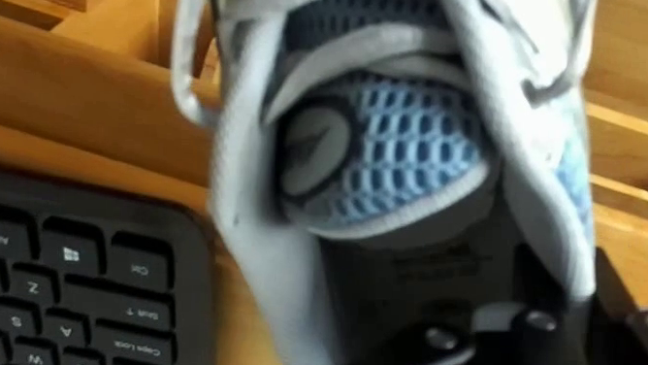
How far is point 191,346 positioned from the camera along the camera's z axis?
271 millimetres

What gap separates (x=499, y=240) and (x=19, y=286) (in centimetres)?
19.3

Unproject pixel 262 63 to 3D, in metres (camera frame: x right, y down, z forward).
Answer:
(-0.010, -0.021, 0.129)

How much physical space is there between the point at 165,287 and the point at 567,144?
166 mm

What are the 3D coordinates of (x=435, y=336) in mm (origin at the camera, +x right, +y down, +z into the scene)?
(19, 26, 118)

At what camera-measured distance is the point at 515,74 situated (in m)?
0.120

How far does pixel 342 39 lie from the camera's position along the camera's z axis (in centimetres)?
12.5

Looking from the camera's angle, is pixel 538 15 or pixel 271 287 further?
pixel 271 287

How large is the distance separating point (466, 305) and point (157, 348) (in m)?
0.158

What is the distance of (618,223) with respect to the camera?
28.4 cm

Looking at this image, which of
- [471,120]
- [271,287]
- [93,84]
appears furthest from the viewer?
[93,84]

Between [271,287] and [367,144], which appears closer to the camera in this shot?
[367,144]

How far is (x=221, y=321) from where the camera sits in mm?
288

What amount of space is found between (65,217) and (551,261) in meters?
0.175

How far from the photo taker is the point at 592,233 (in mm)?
132

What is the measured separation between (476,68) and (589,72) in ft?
1.850

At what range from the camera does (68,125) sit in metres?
0.309

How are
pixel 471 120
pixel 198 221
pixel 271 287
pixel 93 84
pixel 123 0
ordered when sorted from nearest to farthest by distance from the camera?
pixel 471 120 → pixel 271 287 → pixel 198 221 → pixel 93 84 → pixel 123 0

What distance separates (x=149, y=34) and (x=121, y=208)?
0.296 meters

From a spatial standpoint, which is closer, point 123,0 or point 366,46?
point 366,46

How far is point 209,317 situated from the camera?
0.862 feet

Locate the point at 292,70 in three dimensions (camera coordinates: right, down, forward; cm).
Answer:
(-0.5, -2.0, 12.9)

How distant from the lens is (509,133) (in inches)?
4.65
